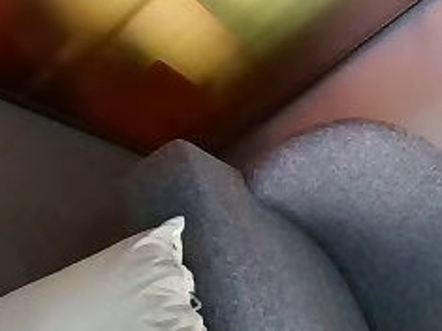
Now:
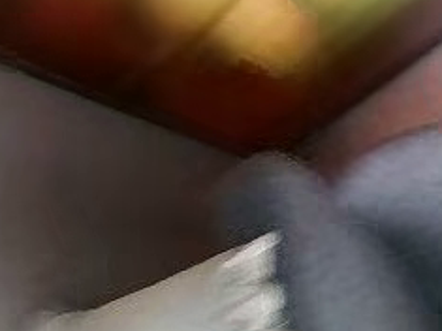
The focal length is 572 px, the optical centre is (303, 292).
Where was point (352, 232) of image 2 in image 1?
[270, 220]
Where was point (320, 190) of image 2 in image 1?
[235, 179]
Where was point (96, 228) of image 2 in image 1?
[6, 226]
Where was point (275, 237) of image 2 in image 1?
[191, 221]
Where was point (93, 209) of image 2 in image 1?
[2, 207]
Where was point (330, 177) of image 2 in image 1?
[246, 171]
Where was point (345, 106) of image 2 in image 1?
[264, 112]
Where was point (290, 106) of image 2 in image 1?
[209, 111]
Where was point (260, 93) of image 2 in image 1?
[178, 97]
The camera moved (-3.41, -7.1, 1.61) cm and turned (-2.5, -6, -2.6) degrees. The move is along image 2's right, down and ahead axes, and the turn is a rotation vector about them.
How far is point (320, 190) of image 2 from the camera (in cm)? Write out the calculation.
Match in image 1: (235, 179)
Lens distortion: small
Corrected for the turn = (235, 179) rotated by (2.5, 6, 2.6) degrees = (301, 152)
Shift in y = 152 - 190 = -38 px
Pixels from centre = 152 - 292 = -140 px
Depth = (focal length · move down - pixels from centre · move ahead) / shift = (572 · (-7.1) - (-140) · 1.61) / (-38) = (-4061.2 - (-225.4)) / (-38) = -3835.8 / (-38) = 100.9 cm
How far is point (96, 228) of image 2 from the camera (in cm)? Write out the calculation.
Match in image 1: (6, 226)
Lens distortion: small
Corrected for the turn = (6, 226) rotated by (2.5, 6, 2.6) degrees = (80, 193)
Shift in y = 193 - 228 = -35 px
Pixels from centre = 193 - 292 = -99 px
Depth = (focal length · move down - pixels from centre · move ahead) / shift = (572 · (-7.1) - (-99) · 1.61) / (-35) = (-4061.2 - (-159.39)) / (-35) = -3901.81 / (-35) = 111.5 cm
